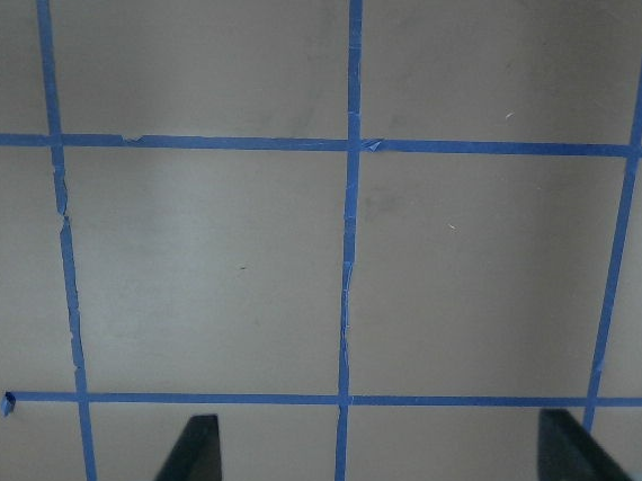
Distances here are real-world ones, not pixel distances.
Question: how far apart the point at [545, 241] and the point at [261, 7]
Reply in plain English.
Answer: About 30.5 cm apart.

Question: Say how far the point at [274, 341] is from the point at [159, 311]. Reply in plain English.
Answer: About 10.5 cm, straight-line.

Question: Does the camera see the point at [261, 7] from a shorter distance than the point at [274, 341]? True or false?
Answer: True

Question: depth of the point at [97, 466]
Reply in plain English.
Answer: Estimated at 51.2 cm.

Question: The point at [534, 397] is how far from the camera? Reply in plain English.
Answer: 49.0 cm.

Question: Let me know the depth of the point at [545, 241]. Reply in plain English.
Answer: Its depth is about 45.0 cm.

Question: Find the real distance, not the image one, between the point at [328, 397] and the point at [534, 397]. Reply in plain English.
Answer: It's about 19.5 cm.

